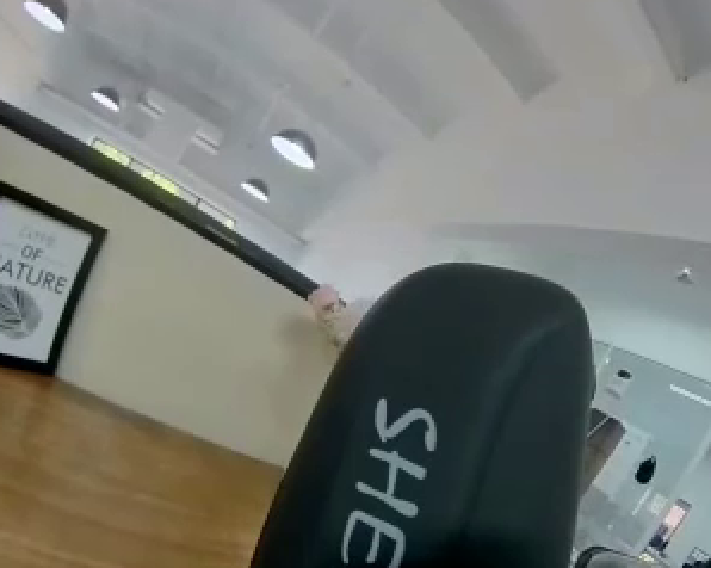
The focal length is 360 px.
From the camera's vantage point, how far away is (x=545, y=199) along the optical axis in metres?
2.286

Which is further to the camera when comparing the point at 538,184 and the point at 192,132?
the point at 192,132

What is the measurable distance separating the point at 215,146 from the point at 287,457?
6176 millimetres

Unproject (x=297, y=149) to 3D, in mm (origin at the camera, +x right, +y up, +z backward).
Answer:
(-590, 1384, -3780)

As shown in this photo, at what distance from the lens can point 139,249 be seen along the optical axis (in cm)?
46.3

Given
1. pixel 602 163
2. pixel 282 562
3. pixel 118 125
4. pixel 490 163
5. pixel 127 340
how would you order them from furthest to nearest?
pixel 118 125
pixel 490 163
pixel 602 163
pixel 127 340
pixel 282 562

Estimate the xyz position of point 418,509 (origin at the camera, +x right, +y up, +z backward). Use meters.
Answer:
(0.014, -0.052, -0.071)

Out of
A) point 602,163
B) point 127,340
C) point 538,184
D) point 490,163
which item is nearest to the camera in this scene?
point 127,340

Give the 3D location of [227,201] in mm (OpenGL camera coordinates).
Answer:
(-2029, 1376, -5904)

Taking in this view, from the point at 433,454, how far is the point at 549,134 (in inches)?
122.83

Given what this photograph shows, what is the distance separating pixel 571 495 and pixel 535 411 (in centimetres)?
2.7

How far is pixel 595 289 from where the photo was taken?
3.375 m

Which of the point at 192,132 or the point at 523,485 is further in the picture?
the point at 192,132

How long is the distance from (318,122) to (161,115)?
95.78 inches

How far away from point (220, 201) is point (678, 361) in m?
6.288

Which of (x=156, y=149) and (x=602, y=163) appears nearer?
(x=602, y=163)

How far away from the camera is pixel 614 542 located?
6.423 feet

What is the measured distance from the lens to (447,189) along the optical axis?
11.218ft

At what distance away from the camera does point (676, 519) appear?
2690 mm

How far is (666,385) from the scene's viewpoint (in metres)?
2.444

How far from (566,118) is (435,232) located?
1500 mm

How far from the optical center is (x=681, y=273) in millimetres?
2516

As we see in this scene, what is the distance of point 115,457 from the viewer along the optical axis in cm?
32.8
